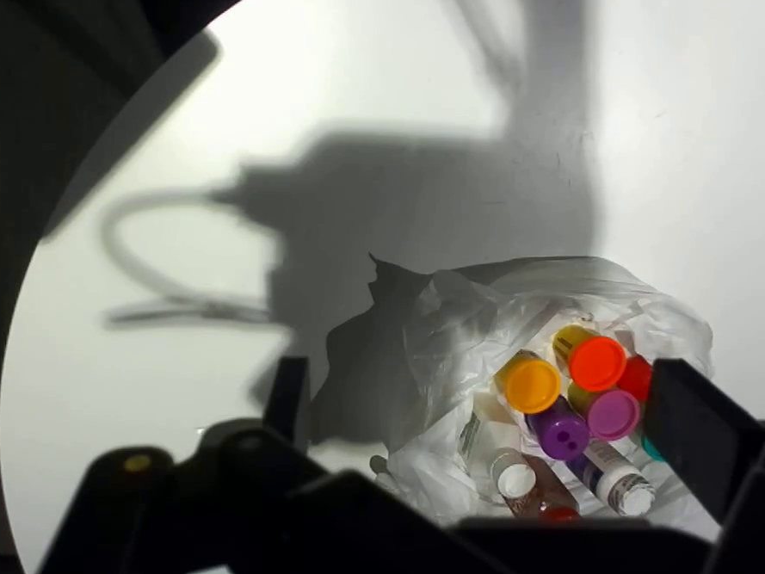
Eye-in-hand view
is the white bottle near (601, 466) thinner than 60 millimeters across yes
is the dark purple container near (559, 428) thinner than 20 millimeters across no
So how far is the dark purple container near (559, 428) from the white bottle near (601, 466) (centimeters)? They're about 7 centimeters apart.
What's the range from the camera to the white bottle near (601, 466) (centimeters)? Around 62 centimeters.
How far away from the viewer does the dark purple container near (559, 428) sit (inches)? 23 inches, roughly.
